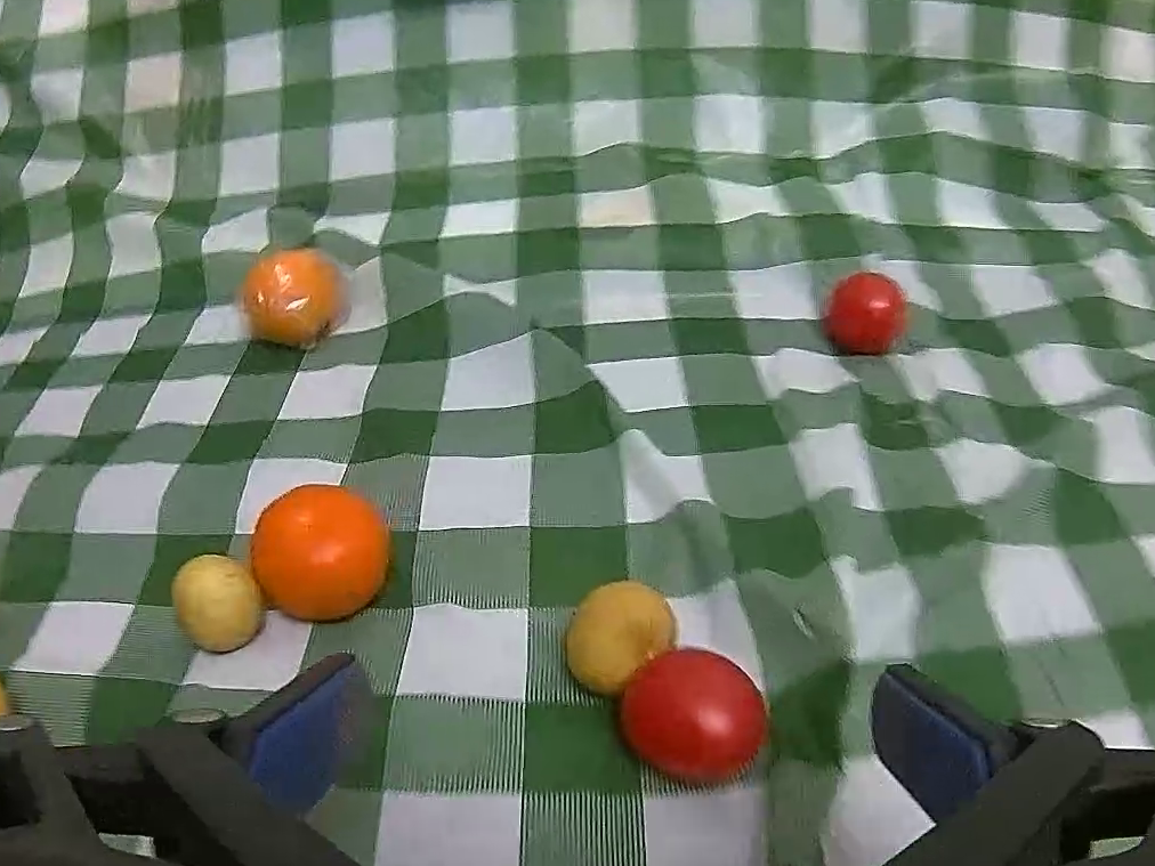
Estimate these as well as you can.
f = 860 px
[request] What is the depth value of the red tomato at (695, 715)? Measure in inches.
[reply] 7.0 in.
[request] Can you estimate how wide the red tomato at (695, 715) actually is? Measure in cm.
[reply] 3.2 cm.
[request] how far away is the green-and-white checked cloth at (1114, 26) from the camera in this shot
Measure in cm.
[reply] 36.8 cm.
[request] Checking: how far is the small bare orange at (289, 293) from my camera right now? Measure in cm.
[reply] 30.5 cm.
